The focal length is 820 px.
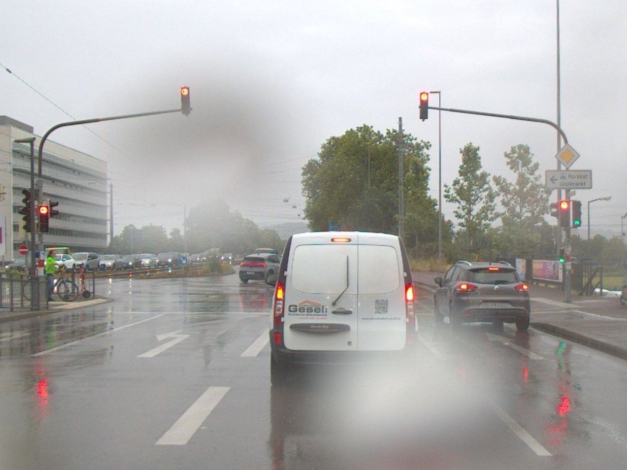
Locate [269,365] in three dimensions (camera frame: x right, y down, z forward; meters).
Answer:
(-0.50, 1.41, 9.30)

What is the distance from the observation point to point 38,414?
789 centimetres

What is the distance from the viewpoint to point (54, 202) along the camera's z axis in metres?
27.2

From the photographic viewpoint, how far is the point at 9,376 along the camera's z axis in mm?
10392

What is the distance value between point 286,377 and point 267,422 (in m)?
0.52

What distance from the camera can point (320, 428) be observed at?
9157 millimetres

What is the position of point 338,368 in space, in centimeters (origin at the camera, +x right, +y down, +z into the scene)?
(28, 144, 922)

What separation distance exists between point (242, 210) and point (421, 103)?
17.9 m

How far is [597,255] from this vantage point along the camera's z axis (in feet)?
85.9

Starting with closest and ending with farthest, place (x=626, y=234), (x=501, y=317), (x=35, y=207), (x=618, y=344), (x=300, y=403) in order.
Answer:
(x=300, y=403), (x=618, y=344), (x=501, y=317), (x=35, y=207), (x=626, y=234)

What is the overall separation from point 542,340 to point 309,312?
18781 millimetres

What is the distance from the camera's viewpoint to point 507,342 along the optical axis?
14819 mm

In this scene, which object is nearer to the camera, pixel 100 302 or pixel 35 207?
pixel 35 207

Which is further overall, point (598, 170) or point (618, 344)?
point (598, 170)

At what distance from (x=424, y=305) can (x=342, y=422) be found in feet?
5.18

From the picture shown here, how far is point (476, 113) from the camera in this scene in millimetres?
26789

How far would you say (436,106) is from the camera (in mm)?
26795

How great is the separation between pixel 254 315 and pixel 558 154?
19542mm

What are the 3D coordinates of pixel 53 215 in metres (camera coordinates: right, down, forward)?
(-8.35, -0.60, 26.97)

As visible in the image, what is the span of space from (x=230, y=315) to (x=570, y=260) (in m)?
19.3

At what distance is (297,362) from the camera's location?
30.6ft

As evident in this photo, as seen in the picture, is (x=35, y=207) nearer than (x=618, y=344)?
No

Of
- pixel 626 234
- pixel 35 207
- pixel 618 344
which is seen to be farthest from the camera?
pixel 626 234
